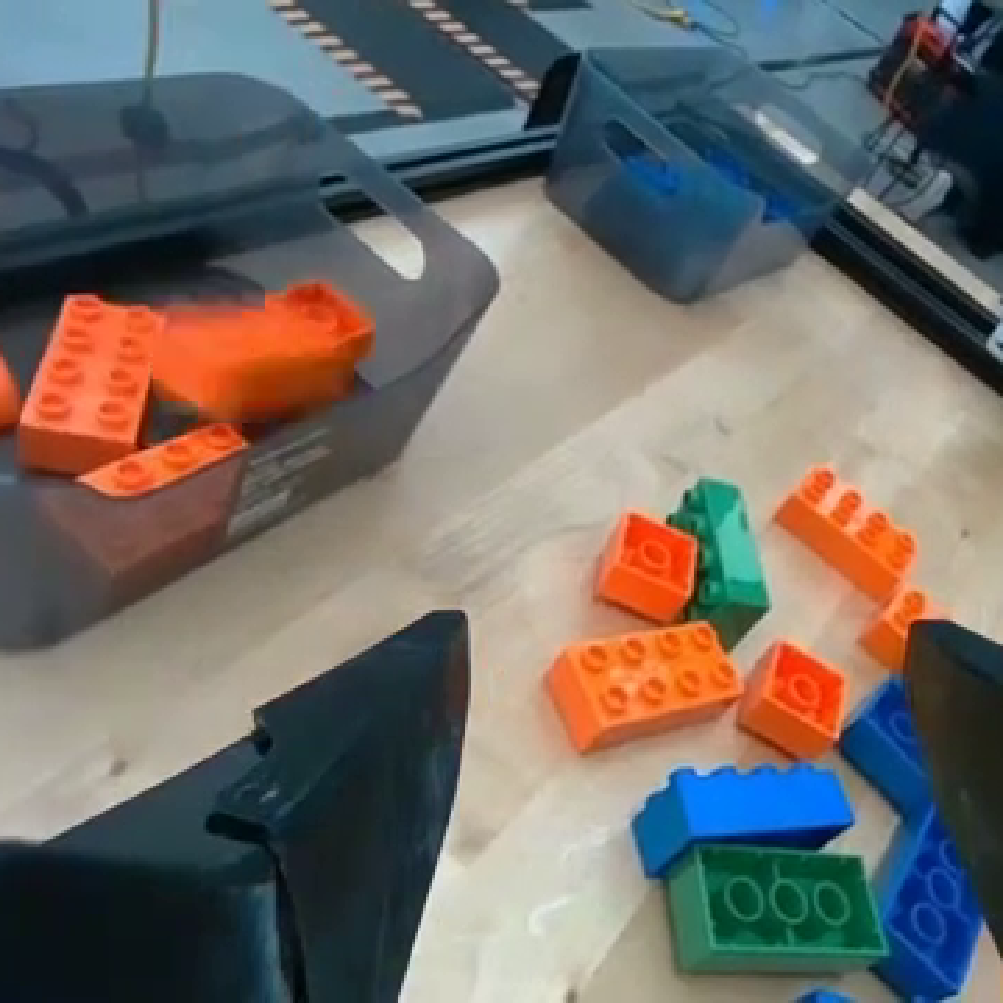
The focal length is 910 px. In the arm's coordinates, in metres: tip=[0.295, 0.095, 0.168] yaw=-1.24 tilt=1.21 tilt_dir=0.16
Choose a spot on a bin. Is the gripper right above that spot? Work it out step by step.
Bin: at (266, 352)
Going straight down, the gripper lands: below the picture
Error right in the picture ≈ -0.081 m
Error up in the picture ≈ 0.194 m
Picture right, in the arm's axes = (cos(yaw), sin(yaw)) = (cos(-1.24), sin(-1.24)) = (0.325, -0.946)
Picture up, in the arm's axes = (-sin(yaw), cos(yaw)) = (0.946, 0.325)
Move = error right × picture right + error up × picture up = -0.081 × (0.325, -0.946) + 0.194 × (0.946, 0.325) = (0.157, 0.140) m
Goal = tip + move = (0.295, 0.095) + (0.157, 0.140) = (0.452, 0.235) m
Length of the move = √(0.157² + 0.140²) = 0.210 m
Lined up (within 0.02 m)? 0.210 ≥ 0.02, so no
